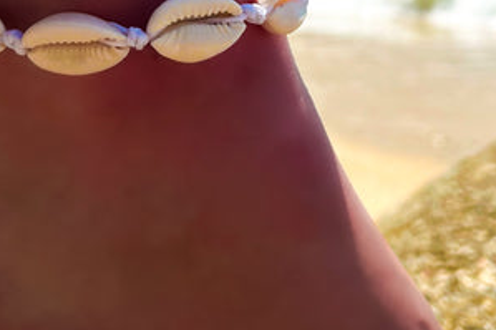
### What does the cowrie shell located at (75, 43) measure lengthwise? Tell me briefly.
Roughly 2.1 cm at its longest.

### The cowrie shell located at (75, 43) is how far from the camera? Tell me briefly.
I'd say 29.6 cm.

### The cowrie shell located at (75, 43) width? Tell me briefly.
1.2 cm

